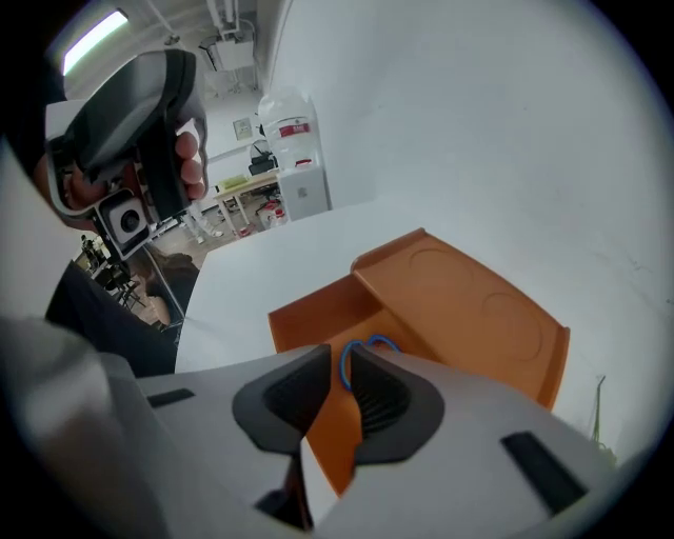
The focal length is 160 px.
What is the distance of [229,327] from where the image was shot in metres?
0.214

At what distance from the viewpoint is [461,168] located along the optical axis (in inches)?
9.18

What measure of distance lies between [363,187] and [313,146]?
51.0cm

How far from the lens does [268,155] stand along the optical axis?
2.698 meters

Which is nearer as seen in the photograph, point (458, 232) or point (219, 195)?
point (458, 232)

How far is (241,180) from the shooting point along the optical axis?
4.973ft

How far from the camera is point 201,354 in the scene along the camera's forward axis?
0.585ft

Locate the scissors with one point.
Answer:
[371,343]

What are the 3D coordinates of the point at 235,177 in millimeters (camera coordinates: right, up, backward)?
(-1167, 1009, -1476)

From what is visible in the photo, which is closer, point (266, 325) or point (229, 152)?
point (266, 325)

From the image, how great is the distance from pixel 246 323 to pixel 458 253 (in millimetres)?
323

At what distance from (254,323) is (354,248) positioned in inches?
9.20

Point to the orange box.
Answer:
[316,307]

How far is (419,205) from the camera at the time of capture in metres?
0.377

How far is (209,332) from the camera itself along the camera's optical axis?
0.681 feet

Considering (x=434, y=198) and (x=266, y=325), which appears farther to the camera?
(x=434, y=198)

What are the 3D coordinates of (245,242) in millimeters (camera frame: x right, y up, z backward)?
(-257, 66, -403)

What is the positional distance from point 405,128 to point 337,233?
31.8 cm

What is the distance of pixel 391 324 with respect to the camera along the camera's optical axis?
209 millimetres
